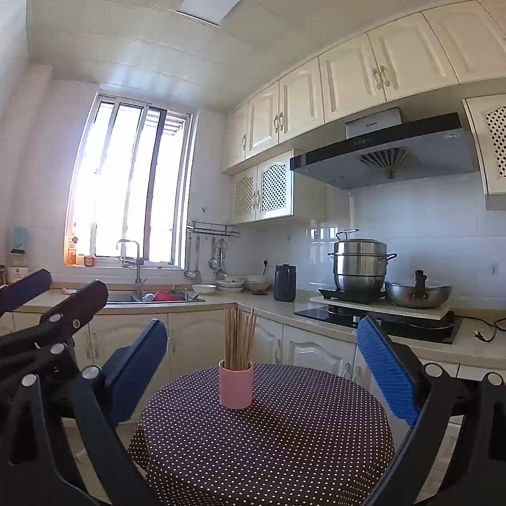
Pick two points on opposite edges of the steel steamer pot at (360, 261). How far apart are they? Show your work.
Real span ~ 25.6 cm
Opposite edges: (345, 291), (369, 239)
Apparent span = sqrt((369 - 345)**2 + (291 - 239)**2) = 57 px
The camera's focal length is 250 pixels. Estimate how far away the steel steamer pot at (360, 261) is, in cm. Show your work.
Depth = focal length * real span / apparent span = 250 * 25.6 / 57 = 112.3 cm
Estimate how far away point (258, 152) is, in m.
1.567
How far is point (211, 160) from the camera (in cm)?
191.9
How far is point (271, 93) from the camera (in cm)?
148.3
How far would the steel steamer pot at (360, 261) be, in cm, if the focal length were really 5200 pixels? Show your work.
Depth = focal length * real span / apparent span = 5200 * 25.6 / 57 = 2335.4 cm
